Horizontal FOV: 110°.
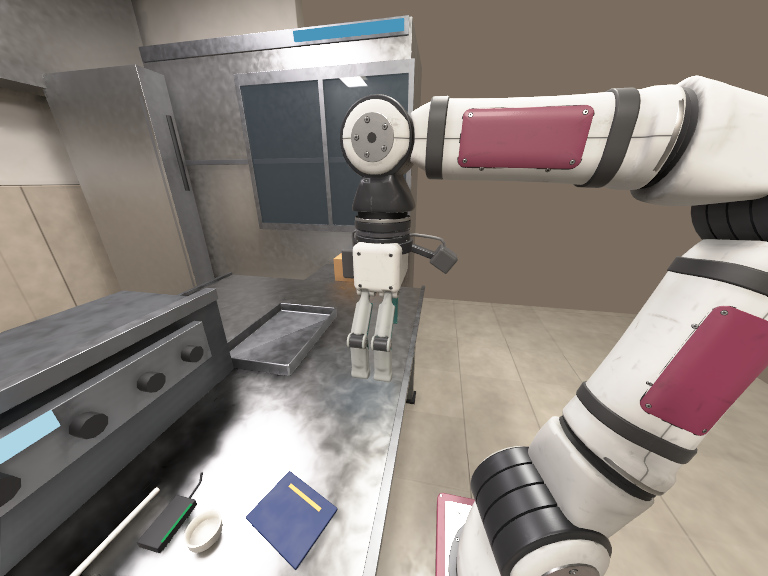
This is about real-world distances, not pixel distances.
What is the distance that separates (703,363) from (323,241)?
2485 mm

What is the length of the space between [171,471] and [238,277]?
158.3cm

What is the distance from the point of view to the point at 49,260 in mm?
2562

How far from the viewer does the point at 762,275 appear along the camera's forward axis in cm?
19.9

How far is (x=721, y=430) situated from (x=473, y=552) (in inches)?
106.06

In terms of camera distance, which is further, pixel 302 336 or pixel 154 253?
pixel 154 253

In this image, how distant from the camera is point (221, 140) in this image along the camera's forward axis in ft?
7.74

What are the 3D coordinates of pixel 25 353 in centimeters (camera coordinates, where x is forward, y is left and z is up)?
(64.9, 86.2, -15.7)

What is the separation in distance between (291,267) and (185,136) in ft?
4.78

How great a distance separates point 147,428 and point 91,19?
12.863ft

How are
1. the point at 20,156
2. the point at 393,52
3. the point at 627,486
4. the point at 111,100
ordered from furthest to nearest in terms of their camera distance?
the point at 20,156, the point at 111,100, the point at 393,52, the point at 627,486

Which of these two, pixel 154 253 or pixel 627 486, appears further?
pixel 154 253

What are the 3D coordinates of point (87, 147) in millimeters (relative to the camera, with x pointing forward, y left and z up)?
(2366, 2601, 1232)

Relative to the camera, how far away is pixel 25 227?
7.871 feet

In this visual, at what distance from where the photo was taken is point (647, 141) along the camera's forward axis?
0.20 m

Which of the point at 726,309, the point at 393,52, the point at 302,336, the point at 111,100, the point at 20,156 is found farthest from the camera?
the point at 20,156

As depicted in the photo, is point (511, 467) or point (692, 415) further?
point (511, 467)

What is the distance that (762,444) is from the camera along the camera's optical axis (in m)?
1.74

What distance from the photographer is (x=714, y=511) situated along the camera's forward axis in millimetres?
1386

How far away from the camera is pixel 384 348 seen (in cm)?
27.3

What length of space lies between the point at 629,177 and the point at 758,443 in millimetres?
2906

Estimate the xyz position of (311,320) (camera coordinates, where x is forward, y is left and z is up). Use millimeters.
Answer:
(1411, 379, -170)

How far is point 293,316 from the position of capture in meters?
1.45
